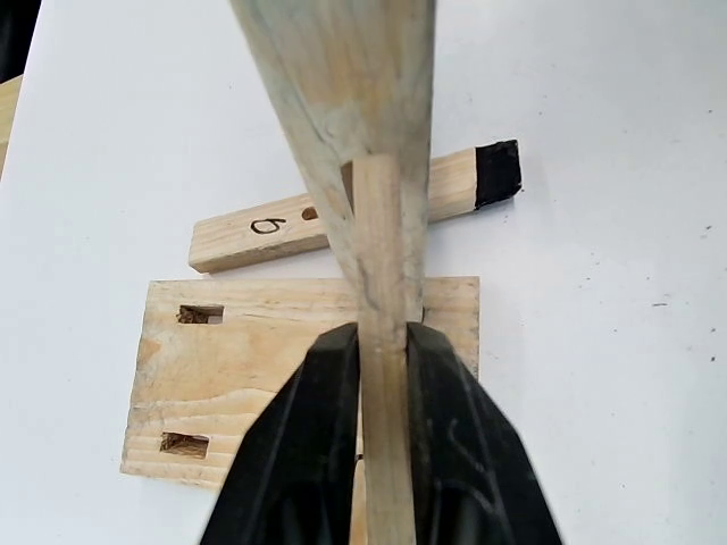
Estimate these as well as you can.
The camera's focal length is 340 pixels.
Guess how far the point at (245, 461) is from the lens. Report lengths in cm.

6.0 centimeters

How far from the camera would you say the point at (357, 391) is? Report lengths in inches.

3.1 inches

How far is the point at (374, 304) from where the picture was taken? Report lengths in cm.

8.8 centimeters

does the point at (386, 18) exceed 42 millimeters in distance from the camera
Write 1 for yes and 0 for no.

1

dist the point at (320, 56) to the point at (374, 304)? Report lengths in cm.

5.8 centimeters

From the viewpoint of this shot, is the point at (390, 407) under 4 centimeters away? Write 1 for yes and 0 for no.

0

